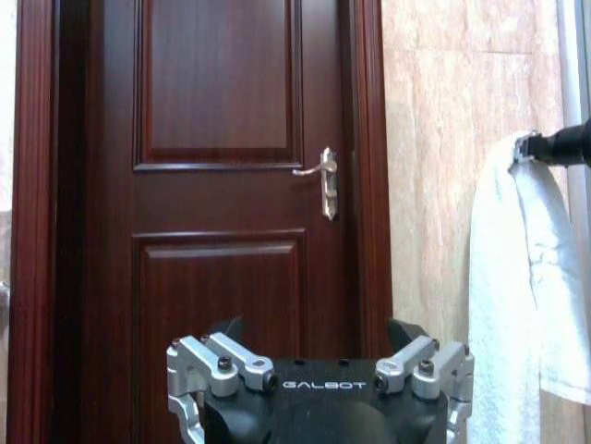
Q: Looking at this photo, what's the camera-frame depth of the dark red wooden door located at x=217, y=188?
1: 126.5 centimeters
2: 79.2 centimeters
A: 2
